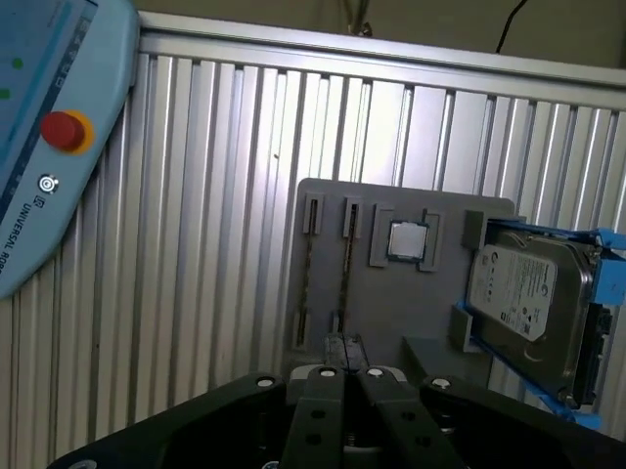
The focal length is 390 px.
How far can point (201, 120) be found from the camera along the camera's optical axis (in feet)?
1.180

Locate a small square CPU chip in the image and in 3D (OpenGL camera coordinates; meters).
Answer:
(406, 241), at (0.085, -0.002, -0.356)

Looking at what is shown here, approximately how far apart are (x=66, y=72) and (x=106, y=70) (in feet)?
0.116

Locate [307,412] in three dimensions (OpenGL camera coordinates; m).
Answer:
(-0.001, -0.040, -0.088)

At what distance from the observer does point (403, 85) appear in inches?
14.08

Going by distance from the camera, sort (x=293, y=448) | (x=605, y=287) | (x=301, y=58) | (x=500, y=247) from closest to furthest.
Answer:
(x=293, y=448) < (x=605, y=287) < (x=500, y=247) < (x=301, y=58)

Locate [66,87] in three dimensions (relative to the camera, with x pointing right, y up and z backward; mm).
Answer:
(-209, 128, -323)

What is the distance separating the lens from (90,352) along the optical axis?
0.386 metres

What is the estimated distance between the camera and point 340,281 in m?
0.371

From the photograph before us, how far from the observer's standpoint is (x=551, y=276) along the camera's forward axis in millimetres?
254

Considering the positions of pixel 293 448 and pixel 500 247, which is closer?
pixel 293 448

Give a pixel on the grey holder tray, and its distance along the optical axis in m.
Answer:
(392, 321), 0.376 m

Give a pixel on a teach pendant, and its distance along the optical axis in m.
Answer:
[48, 126], 0.308 m

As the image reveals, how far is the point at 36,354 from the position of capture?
0.388 m

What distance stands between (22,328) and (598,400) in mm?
592

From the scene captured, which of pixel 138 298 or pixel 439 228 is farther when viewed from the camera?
pixel 138 298

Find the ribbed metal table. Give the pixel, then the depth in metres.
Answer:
[215, 196], 0.368 metres

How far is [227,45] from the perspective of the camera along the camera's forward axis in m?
0.354

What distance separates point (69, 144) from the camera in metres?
0.314

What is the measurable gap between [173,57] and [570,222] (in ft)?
1.345

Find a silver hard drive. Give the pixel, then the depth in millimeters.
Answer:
(517, 288), 289 millimeters

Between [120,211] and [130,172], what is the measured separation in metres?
0.039
